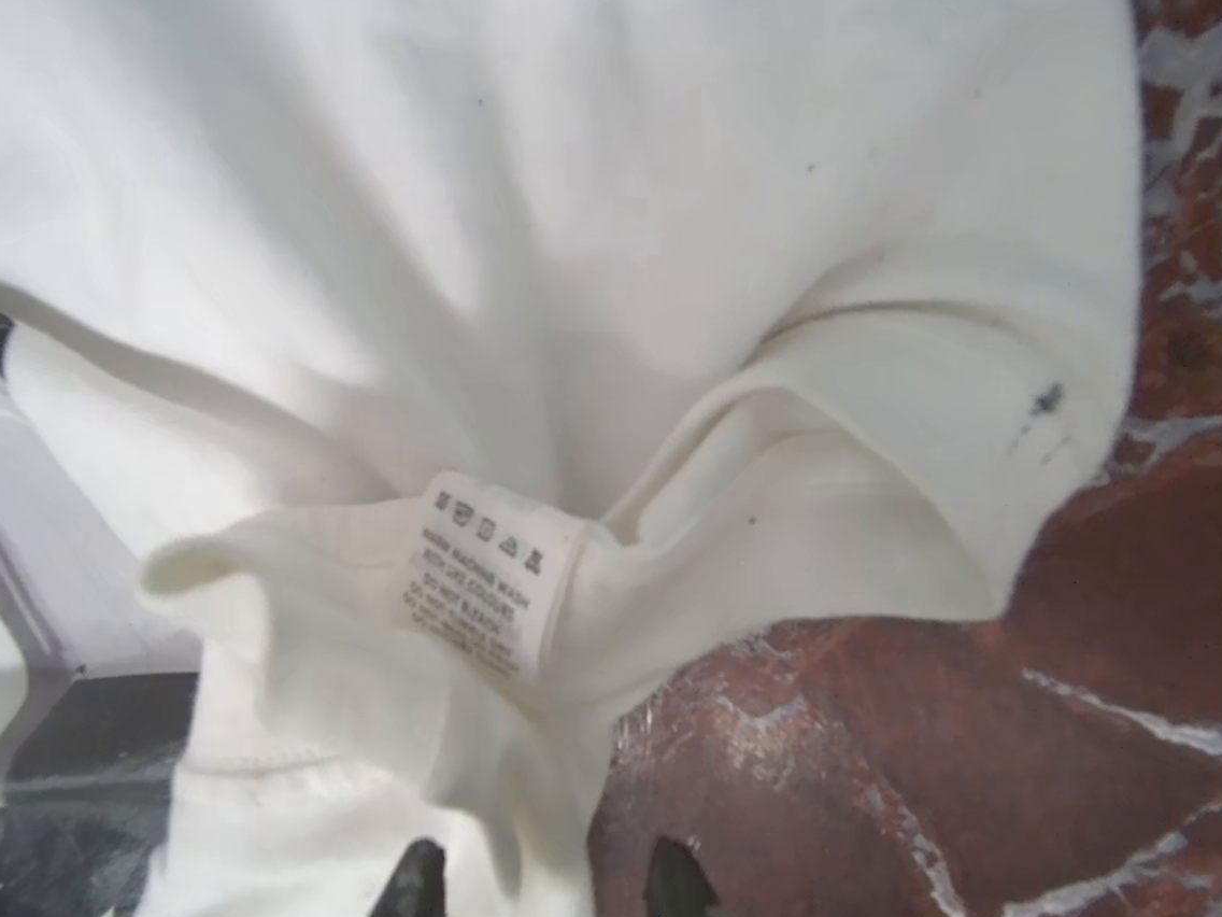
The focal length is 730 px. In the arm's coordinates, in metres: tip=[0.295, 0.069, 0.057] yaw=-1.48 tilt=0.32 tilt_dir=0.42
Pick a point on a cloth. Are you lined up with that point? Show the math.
Cloth: at (567, 155)
Going straight down, the gripper lands at: (556, 698)
Error right in the image ≈ 0.002 m
Error up in the image ≈ 0.092 m
Image right, in the arm's axes = (cos(yaw), sin(yaw)) = (cos(-1.48), sin(-1.48)) = (0.091, -0.996)
Image up, in the arm's axes = (-sin(yaw), cos(yaw)) = (0.996, 0.091)
Move = error right × image right + error up × image up = 0.002 × (0.091, -0.996) + 0.092 × (0.996, 0.091) = (0.092, 0.006) m
Goal = tip + move = (0.295, 0.069) + (0.092, 0.006) = (0.387, 0.075) m
Length of the move = √(0.092² + 0.006²) = 0.092 m
Lined up (within 0.02 m)? 0.092 ≥ 0.02, so no
